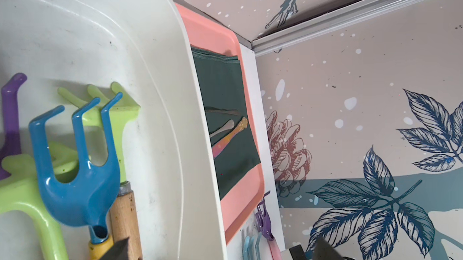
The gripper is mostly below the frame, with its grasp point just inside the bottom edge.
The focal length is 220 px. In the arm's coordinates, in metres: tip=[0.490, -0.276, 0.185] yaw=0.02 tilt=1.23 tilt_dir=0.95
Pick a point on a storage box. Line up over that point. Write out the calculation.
Storage box: at (148, 72)
Where the gripper would land: (59, 236)
Offset right in the image ~ 0.057 m
Offset up in the image ~ 0.164 m
Image right, in the arm's axes = (cos(yaw), sin(yaw)) = (cos(0.02), sin(0.02)) = (1.000, 0.020)
Image up, in the arm's axes = (-sin(yaw), cos(yaw)) = (-0.020, 1.000)
Move = offset right * image right + offset up * image up = 0.057 * (1.000, 0.020) + 0.164 * (-0.020, 1.000) = (0.054, 0.165) m
New position = tip + move = (0.490, -0.276) + (0.054, 0.165) = (0.544, -0.111) m
Distance to move = sqrt(0.054**2 + 0.165**2) = 0.174 m
Already lined up (within 0.02 m)? 0.174 >= 0.02, so no
